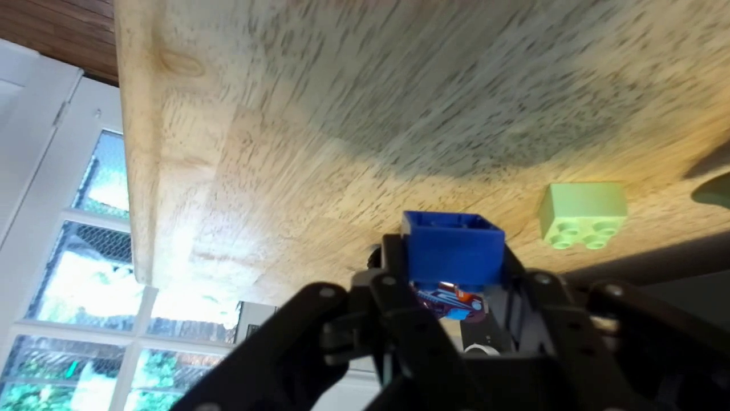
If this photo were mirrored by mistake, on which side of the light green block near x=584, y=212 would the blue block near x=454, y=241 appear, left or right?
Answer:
Right
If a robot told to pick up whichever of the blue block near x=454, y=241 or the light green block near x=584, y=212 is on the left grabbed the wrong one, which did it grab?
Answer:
The light green block
